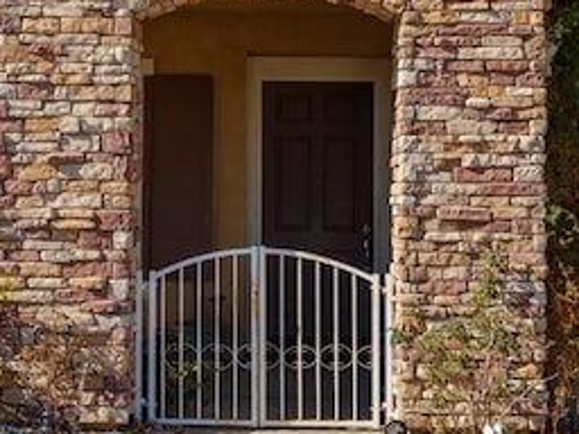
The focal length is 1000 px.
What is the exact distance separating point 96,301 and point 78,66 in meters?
1.65

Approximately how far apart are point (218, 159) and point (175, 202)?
63 cm

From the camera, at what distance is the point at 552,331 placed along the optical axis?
23.7 ft

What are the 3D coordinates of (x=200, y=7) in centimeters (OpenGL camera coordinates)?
(-85, 198, -934)

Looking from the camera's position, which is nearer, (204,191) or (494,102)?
(494,102)

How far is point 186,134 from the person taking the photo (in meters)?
9.47

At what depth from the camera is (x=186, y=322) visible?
9.70 meters

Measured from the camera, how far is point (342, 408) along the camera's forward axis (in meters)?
8.12

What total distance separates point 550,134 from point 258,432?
300cm

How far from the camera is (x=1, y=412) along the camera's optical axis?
7090 millimetres

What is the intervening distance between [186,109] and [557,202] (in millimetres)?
3786

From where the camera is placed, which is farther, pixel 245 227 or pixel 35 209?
pixel 245 227

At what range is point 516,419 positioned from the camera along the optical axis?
7.06 metres

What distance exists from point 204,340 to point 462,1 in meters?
4.02

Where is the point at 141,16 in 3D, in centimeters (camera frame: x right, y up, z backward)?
(-105, 142, -700)

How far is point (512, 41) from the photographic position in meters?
6.90

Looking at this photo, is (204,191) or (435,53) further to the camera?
(204,191)

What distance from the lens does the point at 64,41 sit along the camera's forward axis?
691cm

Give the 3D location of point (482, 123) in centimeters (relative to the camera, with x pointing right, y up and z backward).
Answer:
(135, 66, -695)

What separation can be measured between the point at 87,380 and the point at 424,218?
8.53ft

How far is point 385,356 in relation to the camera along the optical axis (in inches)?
294
